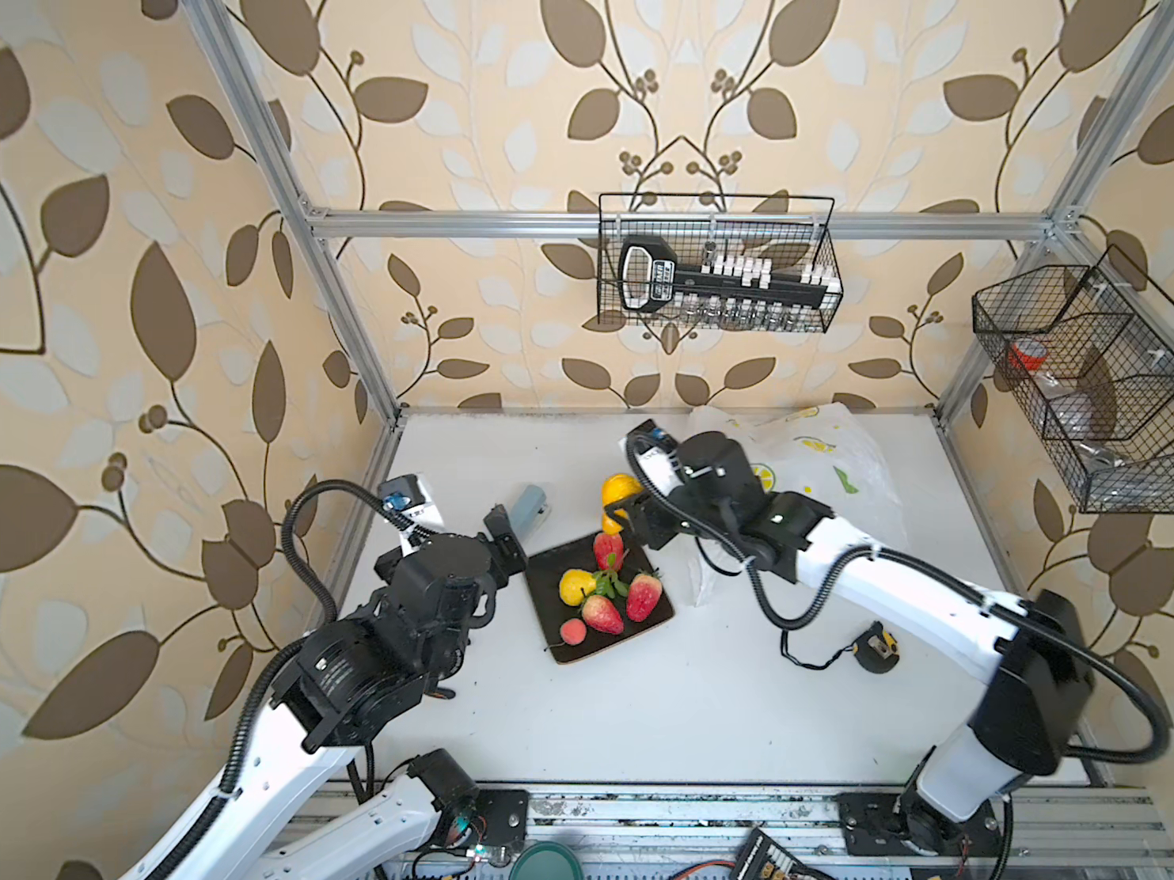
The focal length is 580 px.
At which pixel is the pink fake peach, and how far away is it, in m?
(574, 631), 0.886 m
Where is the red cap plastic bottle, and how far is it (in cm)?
(1064, 403), 71.3 cm
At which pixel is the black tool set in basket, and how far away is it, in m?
(651, 279), 0.861 m
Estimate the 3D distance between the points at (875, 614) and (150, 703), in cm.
77.8
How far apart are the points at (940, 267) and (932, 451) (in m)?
0.363
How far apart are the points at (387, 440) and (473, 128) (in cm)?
65.7
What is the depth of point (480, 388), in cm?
122.7
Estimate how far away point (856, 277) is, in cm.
102.5
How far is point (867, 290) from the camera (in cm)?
104.1
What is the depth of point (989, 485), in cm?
115.6
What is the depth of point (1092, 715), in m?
0.880
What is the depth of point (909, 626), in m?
0.502
